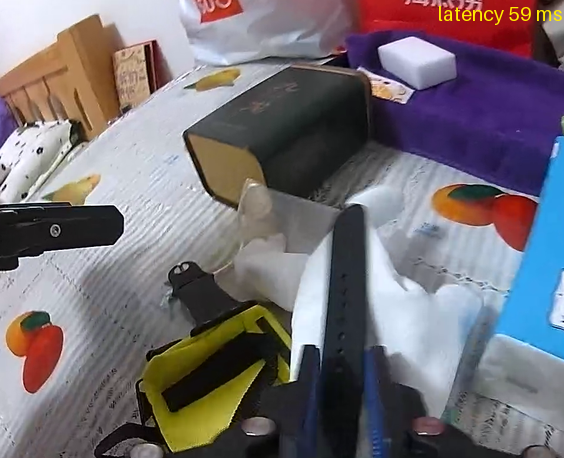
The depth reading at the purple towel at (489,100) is 308 mm.
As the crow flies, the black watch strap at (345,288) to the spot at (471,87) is 317 mm.
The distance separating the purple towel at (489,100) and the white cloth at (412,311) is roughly 295 mm.
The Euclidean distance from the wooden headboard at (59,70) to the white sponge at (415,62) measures 1048 mm.
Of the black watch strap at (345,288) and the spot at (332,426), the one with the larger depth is the black watch strap at (345,288).
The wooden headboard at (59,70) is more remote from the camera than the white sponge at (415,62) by 560 mm.
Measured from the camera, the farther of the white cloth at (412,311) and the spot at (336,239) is the spot at (336,239).
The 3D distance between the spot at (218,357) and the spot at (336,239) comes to 76 mm.
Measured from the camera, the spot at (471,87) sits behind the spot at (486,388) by 204 mm.
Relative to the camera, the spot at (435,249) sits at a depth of 201 mm.
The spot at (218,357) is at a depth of 156 mm.
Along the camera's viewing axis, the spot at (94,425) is 164 mm out.
